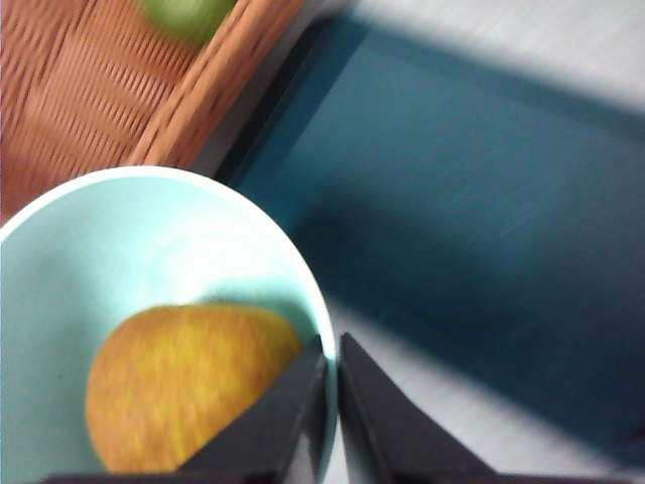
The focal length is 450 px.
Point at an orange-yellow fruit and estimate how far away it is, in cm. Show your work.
Position in the image: (177, 370)
Opposite edges: (93, 442), (253, 307)
Span in pixels = sqrt((253 - 93)^2 + (442 - 307)^2) = 209 px
Real span ≈ 5.8 cm
Depth = focal length * real span / span in pixels = 450 * 5.8 / 209 = 12.5 cm
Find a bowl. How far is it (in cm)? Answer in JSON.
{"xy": [119, 242], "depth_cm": 14.4}
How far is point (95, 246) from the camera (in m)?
0.14
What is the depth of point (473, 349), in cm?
21.7
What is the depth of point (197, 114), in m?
0.24
